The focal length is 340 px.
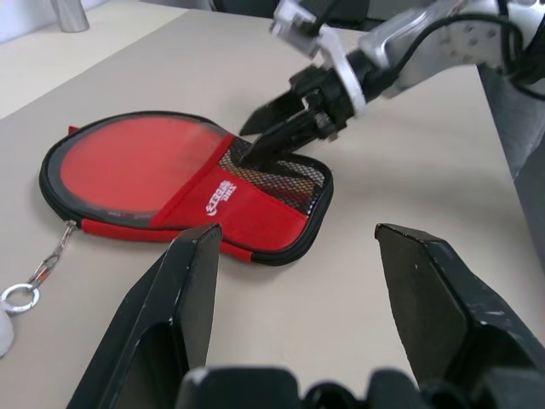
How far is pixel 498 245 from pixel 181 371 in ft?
0.984

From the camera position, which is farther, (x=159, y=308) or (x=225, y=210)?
(x=225, y=210)

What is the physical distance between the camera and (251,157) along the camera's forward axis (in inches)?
12.25

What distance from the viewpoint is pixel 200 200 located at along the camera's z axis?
0.289 m

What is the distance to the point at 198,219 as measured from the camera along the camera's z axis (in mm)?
275

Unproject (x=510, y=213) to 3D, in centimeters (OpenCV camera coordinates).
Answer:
(22.0, 0.7, 30.5)

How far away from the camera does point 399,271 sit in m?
0.087

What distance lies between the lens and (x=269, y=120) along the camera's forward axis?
33.7 centimetres

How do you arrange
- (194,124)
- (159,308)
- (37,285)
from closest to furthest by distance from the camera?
(159,308)
(37,285)
(194,124)

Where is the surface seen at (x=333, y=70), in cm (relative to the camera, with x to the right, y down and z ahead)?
(4.9, -11.4, 27.5)

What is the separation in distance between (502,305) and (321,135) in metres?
0.250

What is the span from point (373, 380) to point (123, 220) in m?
0.258

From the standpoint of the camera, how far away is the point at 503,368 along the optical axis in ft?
0.196

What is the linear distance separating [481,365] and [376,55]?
0.893 feet

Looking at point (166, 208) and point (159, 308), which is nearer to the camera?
point (159, 308)

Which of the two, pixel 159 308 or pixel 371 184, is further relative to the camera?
pixel 371 184

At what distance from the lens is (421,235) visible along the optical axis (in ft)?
0.268

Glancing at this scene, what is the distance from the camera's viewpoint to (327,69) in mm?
280

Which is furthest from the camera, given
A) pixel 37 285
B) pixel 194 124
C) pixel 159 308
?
pixel 194 124

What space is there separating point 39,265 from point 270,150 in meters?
0.211

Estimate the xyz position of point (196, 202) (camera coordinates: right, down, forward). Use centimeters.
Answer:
(-6.8, -0.3, 28.8)

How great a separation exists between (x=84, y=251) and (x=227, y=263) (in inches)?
4.60

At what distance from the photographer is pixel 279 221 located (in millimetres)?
275
